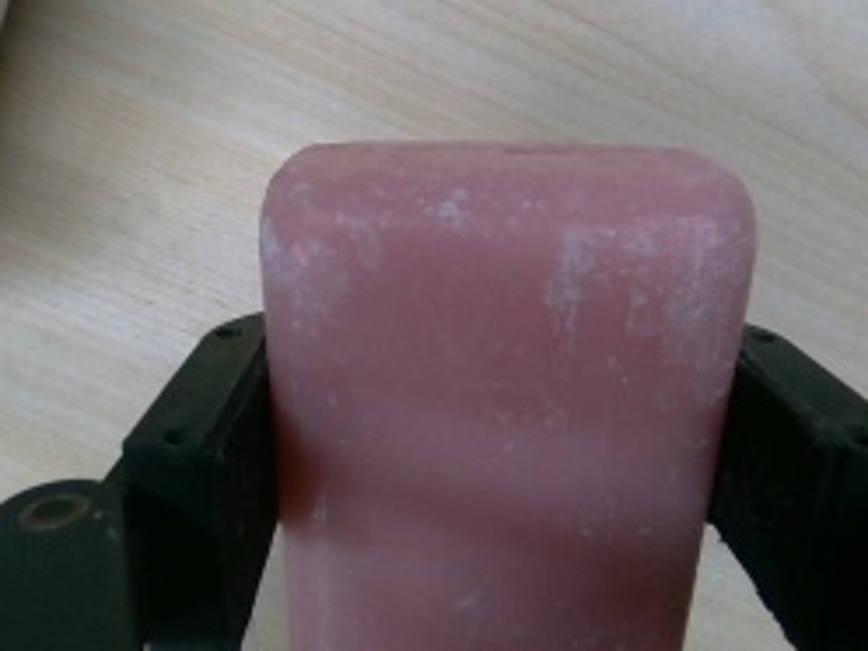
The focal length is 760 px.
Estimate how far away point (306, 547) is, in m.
0.089
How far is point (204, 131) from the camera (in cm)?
16.0
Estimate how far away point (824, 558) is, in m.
0.072
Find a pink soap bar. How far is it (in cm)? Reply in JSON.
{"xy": [509, 281], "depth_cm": 7.6}
